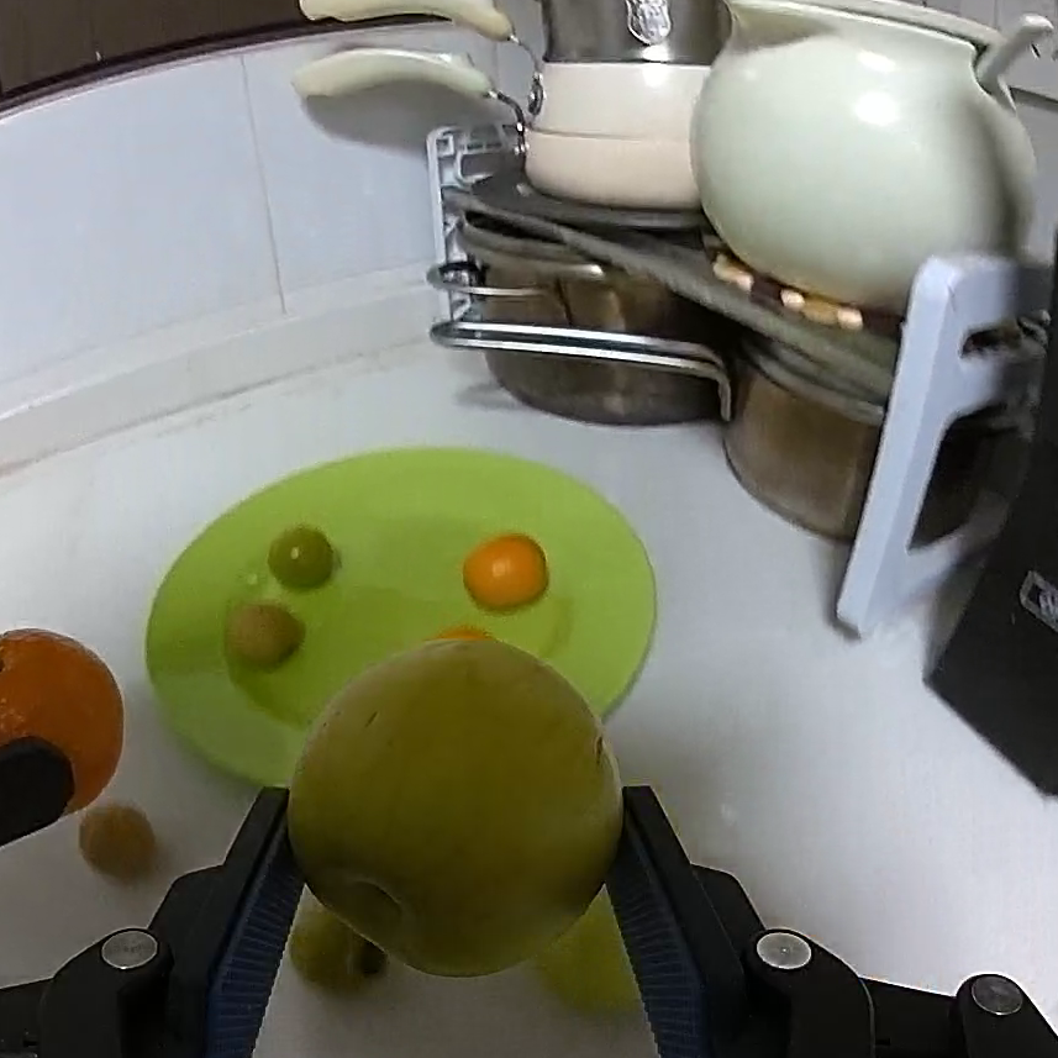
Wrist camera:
[request] Using the wrist camera's axes, express the position of the large yellow-green fruit at <453, 816> relative to the orange fruit at <27, 683> as left/right, up/down and forward/back distances. Measure in cm.
[reply] 8.2 centimetres to the right, 1.1 centimetres down, 3.6 centimetres back.
[request] width of the large yellow-green fruit at <453, 816> more than 2 centimetres? Answer yes or no.
[reply] Yes.
